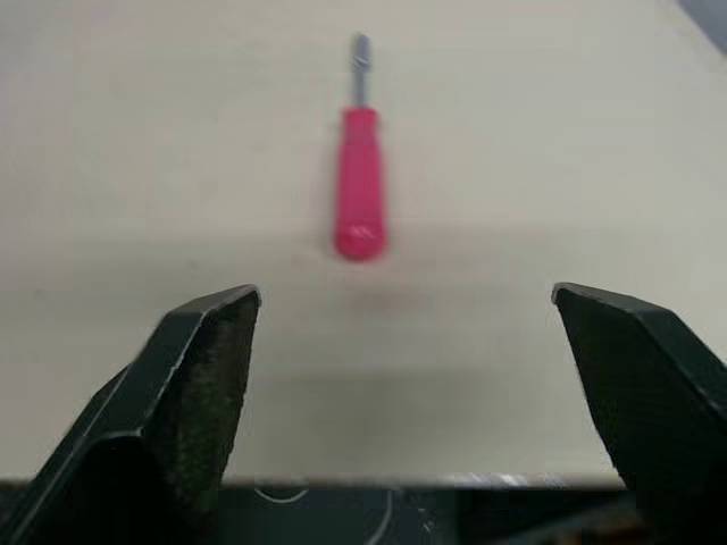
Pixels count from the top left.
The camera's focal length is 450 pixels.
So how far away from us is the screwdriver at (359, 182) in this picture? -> Approximately 7.5 inches.
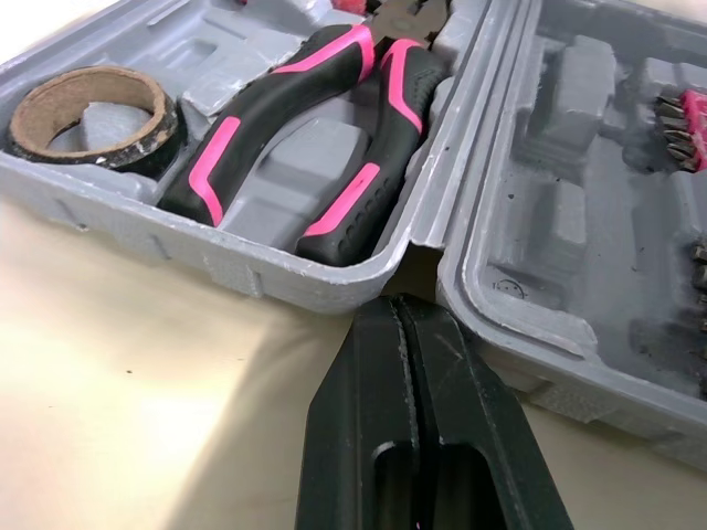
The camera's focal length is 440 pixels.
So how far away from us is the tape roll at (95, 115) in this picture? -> Approximately 4.6 inches.
